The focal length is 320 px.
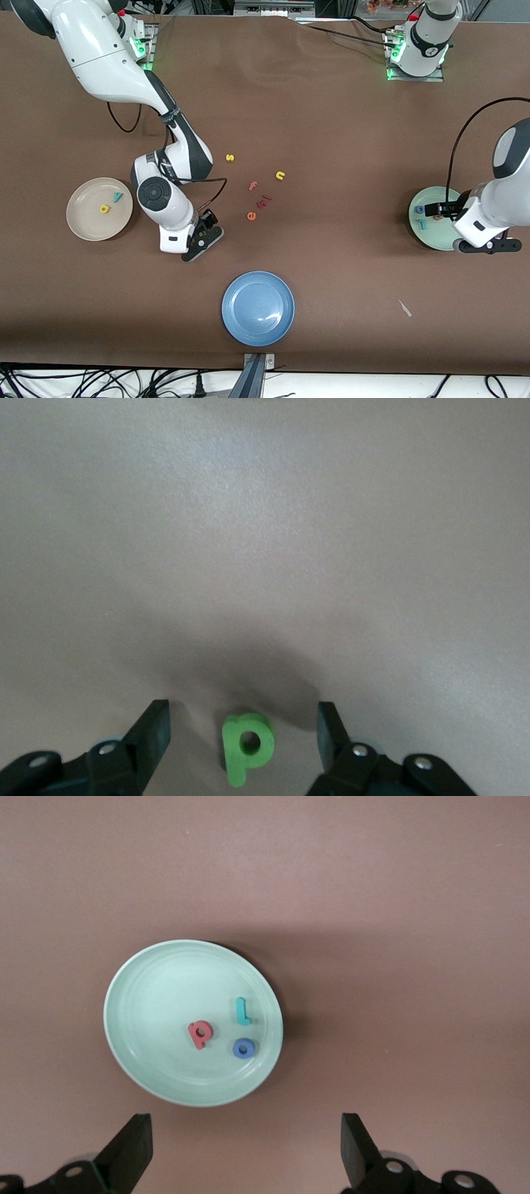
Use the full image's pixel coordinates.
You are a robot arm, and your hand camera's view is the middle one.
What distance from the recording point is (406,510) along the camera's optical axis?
0.15 metres

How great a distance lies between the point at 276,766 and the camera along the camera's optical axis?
15.9 centimetres

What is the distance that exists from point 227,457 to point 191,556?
0.164ft

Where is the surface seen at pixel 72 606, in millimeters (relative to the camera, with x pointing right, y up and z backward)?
(-98, -4, -160)

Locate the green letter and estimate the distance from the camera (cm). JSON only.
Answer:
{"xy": [246, 748], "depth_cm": 15.5}

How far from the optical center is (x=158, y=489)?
15.5 cm

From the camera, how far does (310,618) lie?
0.15m

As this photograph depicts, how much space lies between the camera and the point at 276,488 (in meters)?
0.15

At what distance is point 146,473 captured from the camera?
15.5 centimetres

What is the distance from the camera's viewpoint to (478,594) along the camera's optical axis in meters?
0.15

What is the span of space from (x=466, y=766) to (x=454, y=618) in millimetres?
73

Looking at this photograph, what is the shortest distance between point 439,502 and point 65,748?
8.76 inches

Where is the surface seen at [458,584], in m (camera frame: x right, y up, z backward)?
(0.092, 0.007, -0.152)

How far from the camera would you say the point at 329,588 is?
0.15 metres

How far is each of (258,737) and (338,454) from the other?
0.14m
